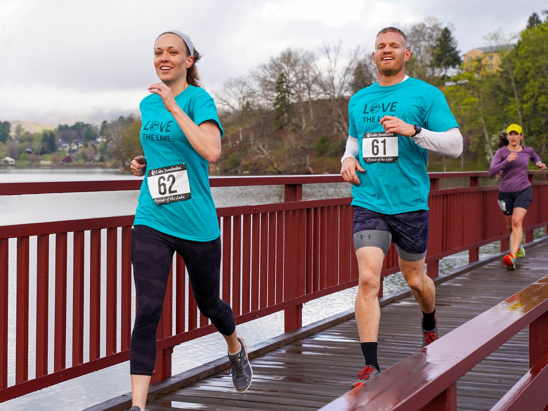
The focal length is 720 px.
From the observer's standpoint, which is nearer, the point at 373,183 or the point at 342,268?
the point at 373,183

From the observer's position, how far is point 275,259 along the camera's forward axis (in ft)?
17.6

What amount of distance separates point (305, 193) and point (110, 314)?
2874 cm

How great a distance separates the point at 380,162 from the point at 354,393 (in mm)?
2651

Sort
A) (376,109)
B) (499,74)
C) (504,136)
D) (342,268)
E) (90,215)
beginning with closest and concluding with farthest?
(376,109) → (342,268) → (504,136) → (90,215) → (499,74)

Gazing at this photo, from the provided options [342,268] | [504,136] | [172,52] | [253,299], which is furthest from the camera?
[504,136]

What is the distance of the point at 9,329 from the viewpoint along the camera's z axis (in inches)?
524

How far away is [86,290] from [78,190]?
7152 mm

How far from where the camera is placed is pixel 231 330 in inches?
153

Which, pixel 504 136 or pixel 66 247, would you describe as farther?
pixel 504 136

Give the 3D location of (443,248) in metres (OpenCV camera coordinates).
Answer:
(2.03, 0.51, 8.65)

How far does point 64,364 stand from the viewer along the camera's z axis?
356 cm

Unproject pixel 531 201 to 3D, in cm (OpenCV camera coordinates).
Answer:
(352, -6, 990)

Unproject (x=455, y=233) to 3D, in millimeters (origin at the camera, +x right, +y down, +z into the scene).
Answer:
(2265, 347, 9036)

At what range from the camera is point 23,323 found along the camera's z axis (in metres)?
3.36

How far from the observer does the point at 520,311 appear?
8.24ft

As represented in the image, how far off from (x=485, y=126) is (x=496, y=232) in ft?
225

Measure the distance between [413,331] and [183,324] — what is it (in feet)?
7.75

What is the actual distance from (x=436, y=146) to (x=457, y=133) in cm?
17

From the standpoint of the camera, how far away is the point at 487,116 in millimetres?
75136

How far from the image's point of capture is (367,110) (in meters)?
4.14

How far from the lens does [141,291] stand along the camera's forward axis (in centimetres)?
327

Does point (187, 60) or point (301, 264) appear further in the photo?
point (301, 264)
